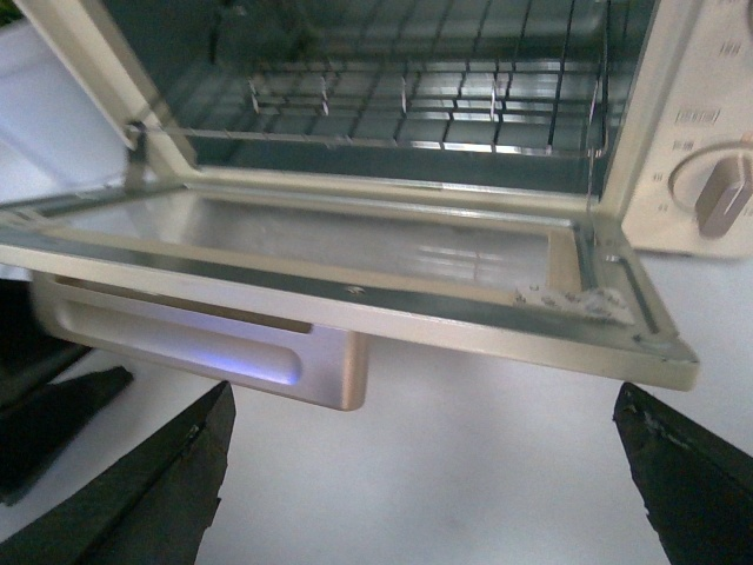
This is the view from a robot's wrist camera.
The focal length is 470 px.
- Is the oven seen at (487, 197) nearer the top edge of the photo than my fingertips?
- yes
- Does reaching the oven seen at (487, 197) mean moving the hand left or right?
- right
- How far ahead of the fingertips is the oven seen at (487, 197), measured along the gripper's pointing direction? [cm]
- 15.8 centimetres
